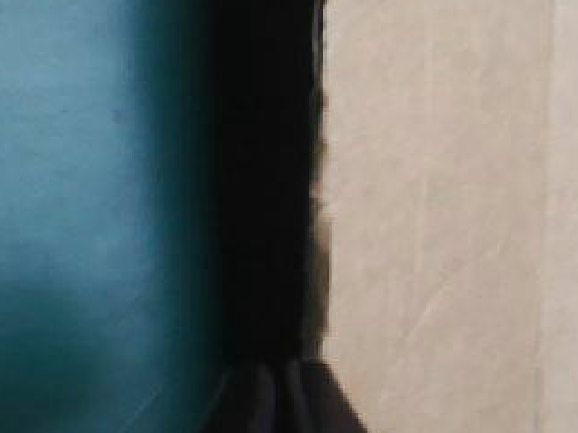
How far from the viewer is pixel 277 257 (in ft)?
0.526

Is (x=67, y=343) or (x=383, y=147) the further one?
(x=383, y=147)

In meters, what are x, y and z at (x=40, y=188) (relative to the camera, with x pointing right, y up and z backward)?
(-0.037, 0.004, -0.134)

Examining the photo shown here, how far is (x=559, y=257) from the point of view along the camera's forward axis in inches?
8.82

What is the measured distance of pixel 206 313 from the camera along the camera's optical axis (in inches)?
6.14

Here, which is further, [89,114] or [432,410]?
[432,410]

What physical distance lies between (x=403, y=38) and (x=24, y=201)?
0.081 metres

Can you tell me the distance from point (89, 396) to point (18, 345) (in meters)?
0.015

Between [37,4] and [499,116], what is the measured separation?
0.356 feet

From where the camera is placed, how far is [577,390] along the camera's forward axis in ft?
0.779

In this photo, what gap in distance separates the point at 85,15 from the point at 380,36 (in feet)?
0.190

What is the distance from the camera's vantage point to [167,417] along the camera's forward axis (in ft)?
0.501

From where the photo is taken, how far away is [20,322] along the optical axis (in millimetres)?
134

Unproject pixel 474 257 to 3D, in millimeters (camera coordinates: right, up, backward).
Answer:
(41, -9, -198)

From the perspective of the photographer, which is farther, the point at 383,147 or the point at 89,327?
the point at 383,147

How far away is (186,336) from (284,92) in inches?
1.80

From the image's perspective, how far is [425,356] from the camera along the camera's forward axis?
190mm

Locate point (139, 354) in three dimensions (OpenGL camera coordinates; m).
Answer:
(-0.025, -0.023, -0.148)

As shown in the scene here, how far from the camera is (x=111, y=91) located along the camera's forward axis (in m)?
0.140

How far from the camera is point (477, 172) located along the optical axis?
0.196m

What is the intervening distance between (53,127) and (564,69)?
13.2cm
